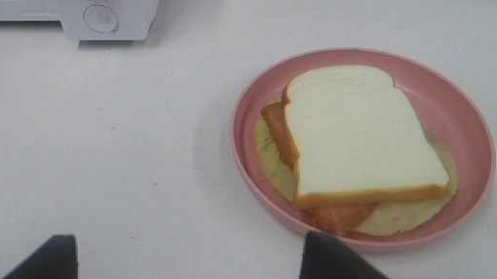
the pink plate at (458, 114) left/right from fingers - 23.8 cm to the right.
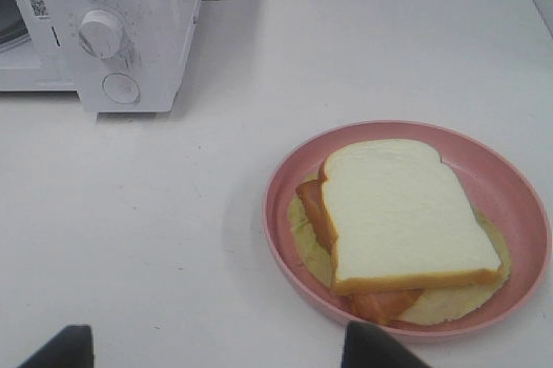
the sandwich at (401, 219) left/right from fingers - 13.6 cm to the right.
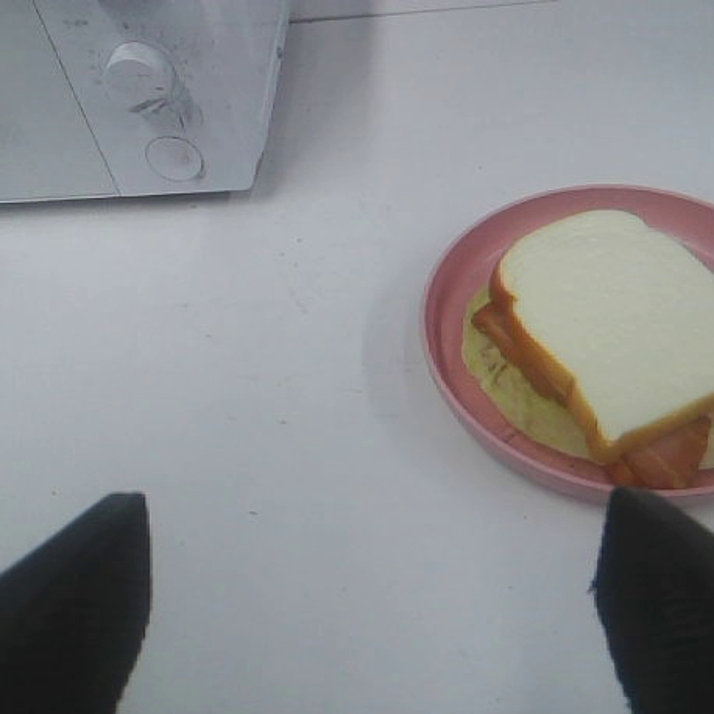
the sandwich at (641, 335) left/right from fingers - 13.3 cm to the right.
